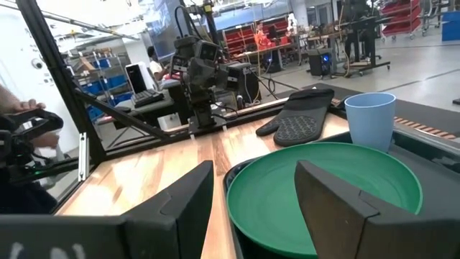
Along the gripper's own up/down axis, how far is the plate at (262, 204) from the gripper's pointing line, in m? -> 0.184 m down
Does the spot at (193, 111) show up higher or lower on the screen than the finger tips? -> Higher
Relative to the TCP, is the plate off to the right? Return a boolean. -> True
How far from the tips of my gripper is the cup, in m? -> About 0.357 m
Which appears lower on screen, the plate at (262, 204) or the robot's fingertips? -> The plate at (262, 204)
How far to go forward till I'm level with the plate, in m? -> About 0.207 m
